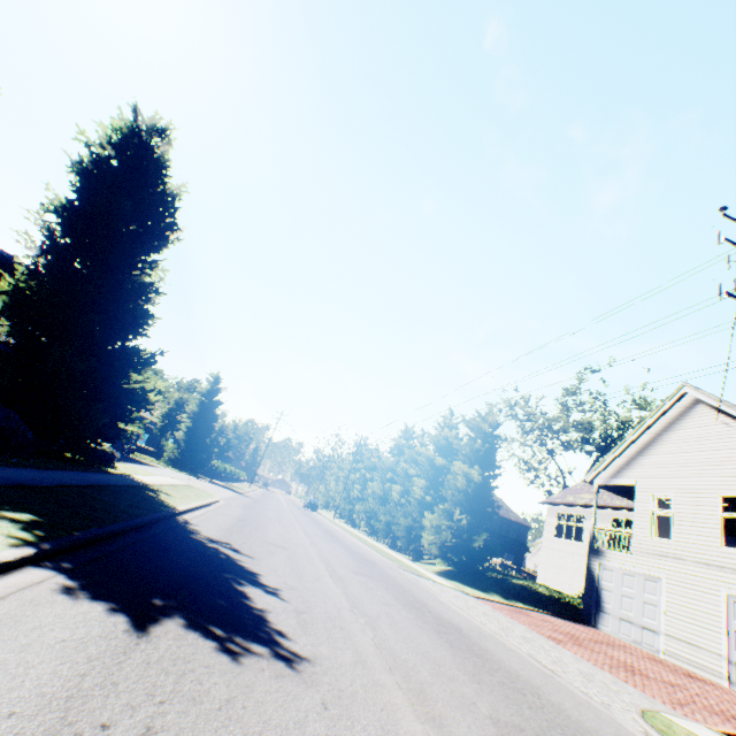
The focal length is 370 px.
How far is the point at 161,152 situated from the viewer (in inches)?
679

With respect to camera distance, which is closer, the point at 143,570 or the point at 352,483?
the point at 143,570

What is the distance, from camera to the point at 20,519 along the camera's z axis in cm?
494

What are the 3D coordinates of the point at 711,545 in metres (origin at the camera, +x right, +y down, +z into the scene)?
(13.06, 6.76, 14.00)

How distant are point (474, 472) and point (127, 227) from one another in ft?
69.3

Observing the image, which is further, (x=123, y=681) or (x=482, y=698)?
(x=482, y=698)

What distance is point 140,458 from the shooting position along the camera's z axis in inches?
1159

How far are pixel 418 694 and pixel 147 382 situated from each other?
15538 millimetres

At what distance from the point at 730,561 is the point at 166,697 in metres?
18.5

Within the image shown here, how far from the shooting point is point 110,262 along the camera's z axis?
14508 mm

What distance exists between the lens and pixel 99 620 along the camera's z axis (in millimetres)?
3385

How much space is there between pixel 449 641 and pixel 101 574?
20.3ft

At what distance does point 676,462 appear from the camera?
1645 cm

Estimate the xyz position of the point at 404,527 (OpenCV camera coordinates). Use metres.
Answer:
(2.63, 11.56, 26.70)

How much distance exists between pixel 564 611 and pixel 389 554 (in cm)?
941

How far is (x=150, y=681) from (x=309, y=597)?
4342mm

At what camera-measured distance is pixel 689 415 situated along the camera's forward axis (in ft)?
54.9

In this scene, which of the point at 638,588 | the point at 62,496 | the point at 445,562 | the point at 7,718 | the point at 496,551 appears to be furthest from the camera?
the point at 445,562

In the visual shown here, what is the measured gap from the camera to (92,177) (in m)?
14.3

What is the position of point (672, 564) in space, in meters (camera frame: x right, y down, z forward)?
(12.42, 8.00, 15.02)

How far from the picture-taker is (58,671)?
2545mm

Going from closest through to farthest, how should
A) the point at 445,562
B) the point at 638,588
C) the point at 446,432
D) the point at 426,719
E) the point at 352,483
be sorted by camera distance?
1. the point at 426,719
2. the point at 638,588
3. the point at 445,562
4. the point at 446,432
5. the point at 352,483

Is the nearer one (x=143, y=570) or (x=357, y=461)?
(x=143, y=570)
